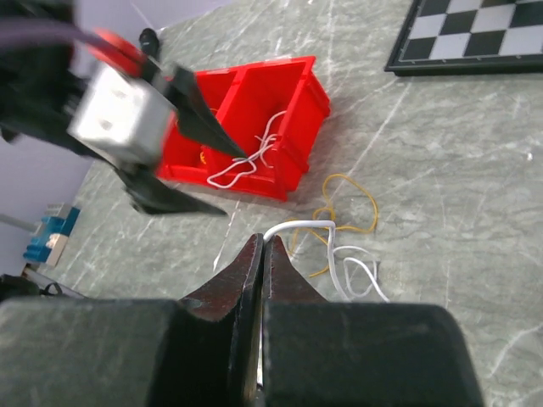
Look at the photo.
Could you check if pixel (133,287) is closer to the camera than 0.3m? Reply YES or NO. NO
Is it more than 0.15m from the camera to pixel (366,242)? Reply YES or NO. YES
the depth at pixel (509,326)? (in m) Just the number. 0.268
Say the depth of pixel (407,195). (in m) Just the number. 0.358
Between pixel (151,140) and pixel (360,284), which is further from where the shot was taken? pixel (360,284)
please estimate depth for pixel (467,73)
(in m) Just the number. 0.378
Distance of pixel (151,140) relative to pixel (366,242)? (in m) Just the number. 0.248
